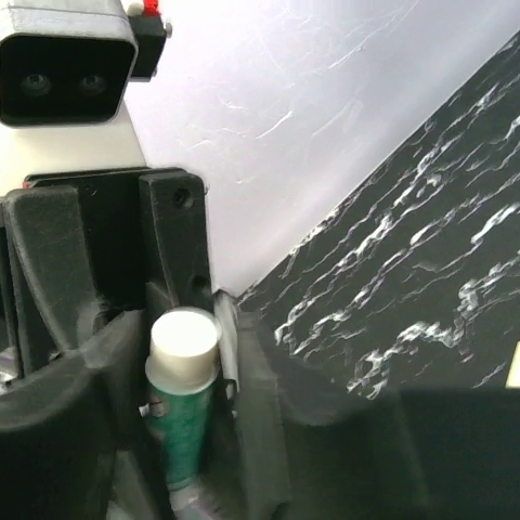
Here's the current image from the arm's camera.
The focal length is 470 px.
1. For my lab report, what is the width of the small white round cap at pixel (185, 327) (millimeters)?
17 millimeters.
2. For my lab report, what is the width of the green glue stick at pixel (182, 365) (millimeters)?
17 millimeters.
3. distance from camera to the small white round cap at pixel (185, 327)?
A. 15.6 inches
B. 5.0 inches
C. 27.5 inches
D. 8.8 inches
B
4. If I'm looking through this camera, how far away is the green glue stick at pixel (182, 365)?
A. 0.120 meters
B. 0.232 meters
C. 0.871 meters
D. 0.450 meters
A
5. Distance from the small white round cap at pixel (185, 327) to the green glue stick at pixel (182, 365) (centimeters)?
1.1 centimeters.
